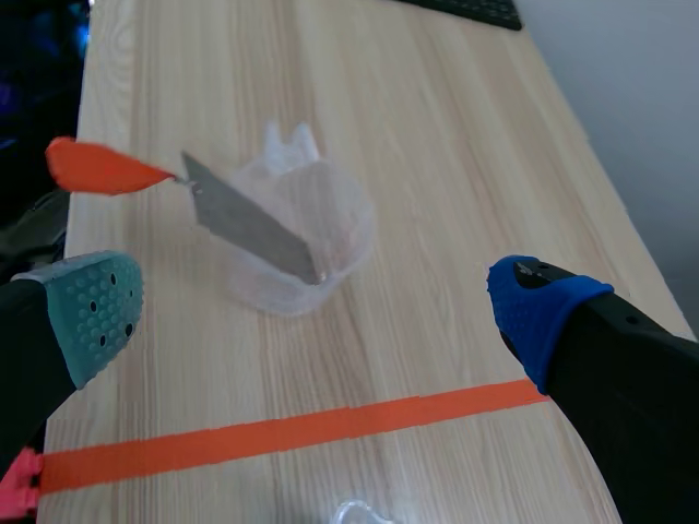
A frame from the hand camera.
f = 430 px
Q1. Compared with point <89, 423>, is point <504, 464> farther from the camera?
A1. Yes

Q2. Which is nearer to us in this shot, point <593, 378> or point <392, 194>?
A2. point <593, 378>

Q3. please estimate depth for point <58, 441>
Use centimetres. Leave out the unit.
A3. 23.5

